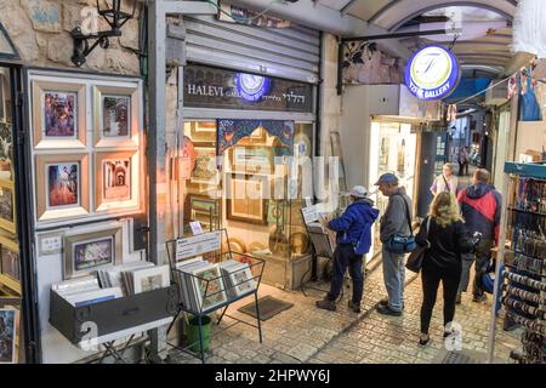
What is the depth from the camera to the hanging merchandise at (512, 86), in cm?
752.3
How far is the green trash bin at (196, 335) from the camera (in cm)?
501.2
